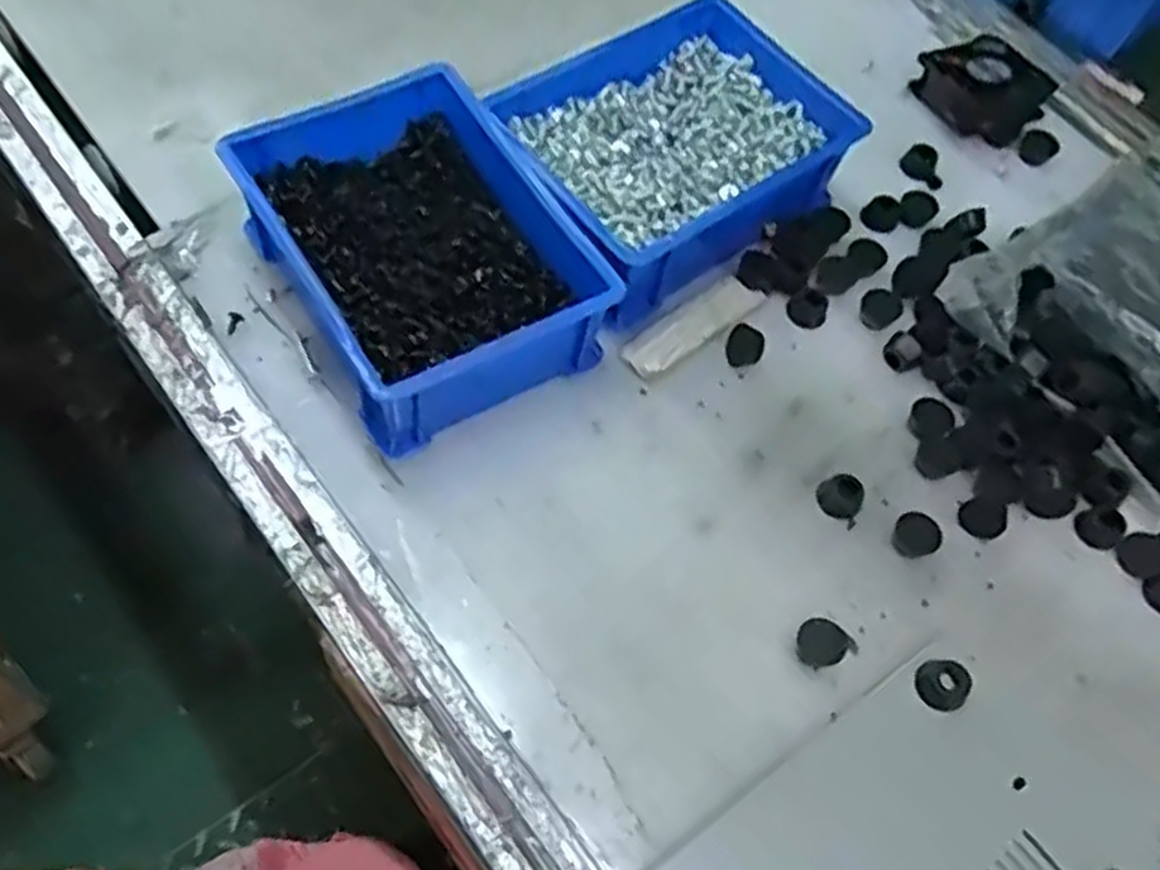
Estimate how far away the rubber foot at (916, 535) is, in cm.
49.6
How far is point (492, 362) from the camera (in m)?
0.488
